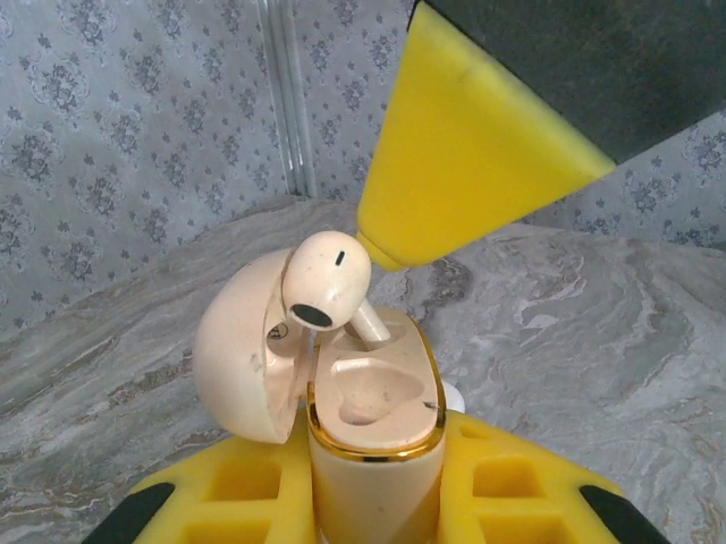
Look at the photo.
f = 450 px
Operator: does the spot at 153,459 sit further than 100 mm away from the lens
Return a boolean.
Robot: true
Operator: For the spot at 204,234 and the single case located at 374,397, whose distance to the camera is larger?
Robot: The spot at 204,234 is more distant.
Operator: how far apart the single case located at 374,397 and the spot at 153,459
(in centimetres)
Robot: Around 31.3 cm, point to point.
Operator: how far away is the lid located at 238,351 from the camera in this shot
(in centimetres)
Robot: It's about 6.6 cm away.
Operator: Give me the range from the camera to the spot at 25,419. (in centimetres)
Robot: I'd estimate 36.3 cm.
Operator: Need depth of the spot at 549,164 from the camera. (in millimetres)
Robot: The camera is 60 mm from the spot at 549,164.
